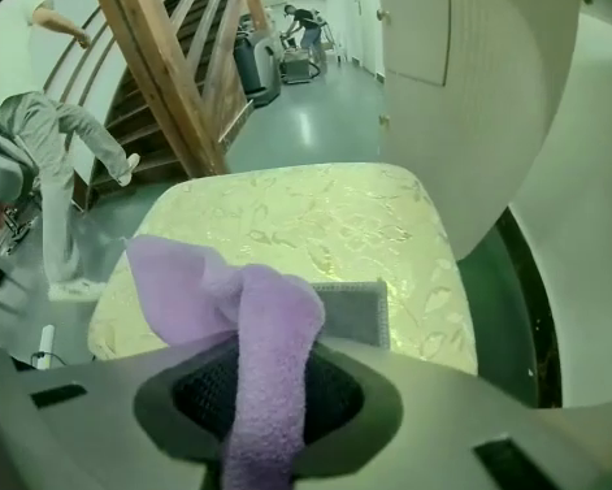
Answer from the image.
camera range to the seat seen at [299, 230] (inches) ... 6.2
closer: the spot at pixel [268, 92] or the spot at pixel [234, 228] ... spot at pixel [234, 228]
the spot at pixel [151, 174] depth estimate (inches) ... 38.1
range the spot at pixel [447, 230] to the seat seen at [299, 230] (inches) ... 18.1
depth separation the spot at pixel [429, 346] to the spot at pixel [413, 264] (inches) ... 1.2
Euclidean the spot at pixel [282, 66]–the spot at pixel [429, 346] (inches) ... 115.0
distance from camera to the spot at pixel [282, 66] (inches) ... 75.2
